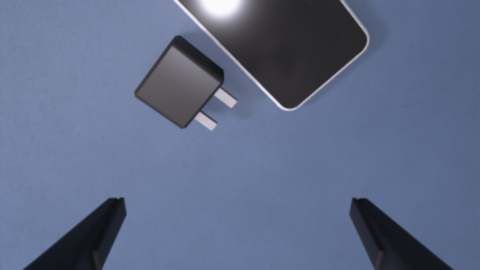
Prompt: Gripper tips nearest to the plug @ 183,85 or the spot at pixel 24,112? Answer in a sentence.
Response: Comparing distances from the fingertips to the plug @ 183,85 and to the spot at pixel 24,112, the shorter one belongs to the plug @ 183,85.

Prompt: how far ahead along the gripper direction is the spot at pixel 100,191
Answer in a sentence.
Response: The approach-axis offset between the TCP and the spot at pixel 100,191 is 108 mm.

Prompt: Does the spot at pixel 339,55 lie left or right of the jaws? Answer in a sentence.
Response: With respect to the fingers, the spot at pixel 339,55 is located on the right.

